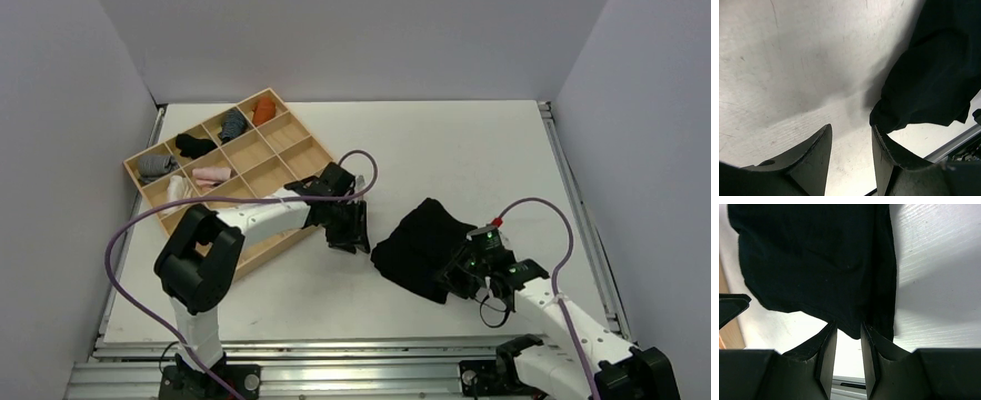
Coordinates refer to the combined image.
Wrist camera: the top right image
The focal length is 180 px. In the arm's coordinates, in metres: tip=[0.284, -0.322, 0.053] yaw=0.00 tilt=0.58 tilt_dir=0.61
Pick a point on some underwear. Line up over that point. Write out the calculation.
Underwear: pixel (941, 64)
Where the gripper would land: (836, 107)
Error right in the picture: about 0.094 m
Error up in the picture: about 0.039 m
Picture right, in the arm's axes = (cos(yaw), sin(yaw)) = (cos(0.00), sin(0.00)) = (1.000, 0.000)
Picture up, in the arm's axes = (-sin(yaw), cos(yaw)) = (0.000, 1.000)
Move = error right * picture right + error up * picture up = 0.094 * (1.000, 0.000) + 0.039 * (0.000, 1.000) = (0.094, 0.039) m
New position = tip + move = (0.284, -0.322) + (0.094, 0.039) = (0.378, -0.283) m
Length of the move = sqrt(0.094^2 + 0.039^2) = 0.102 m
Lined up before the move (within 0.02 m)? 0.102 >= 0.02, so no
